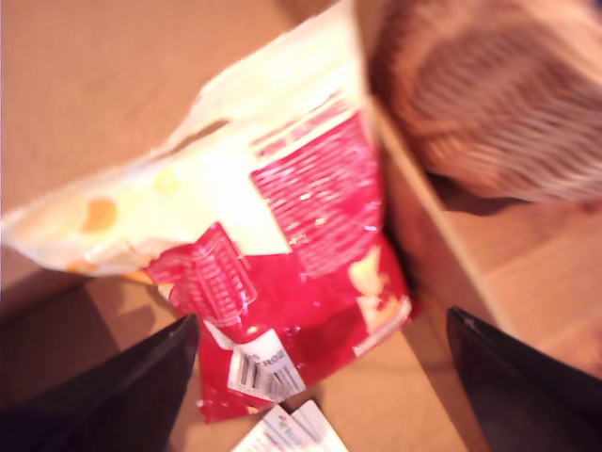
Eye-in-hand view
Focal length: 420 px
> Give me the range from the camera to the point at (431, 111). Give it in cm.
Maybe 17.2 cm.
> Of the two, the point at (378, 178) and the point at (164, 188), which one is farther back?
The point at (378, 178) is further away.
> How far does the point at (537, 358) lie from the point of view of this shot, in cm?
Close to 9.7 cm.
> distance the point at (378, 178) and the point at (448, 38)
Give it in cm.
I'd say 5.3 cm.
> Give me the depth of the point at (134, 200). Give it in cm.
I'd estimate 13.6 cm.
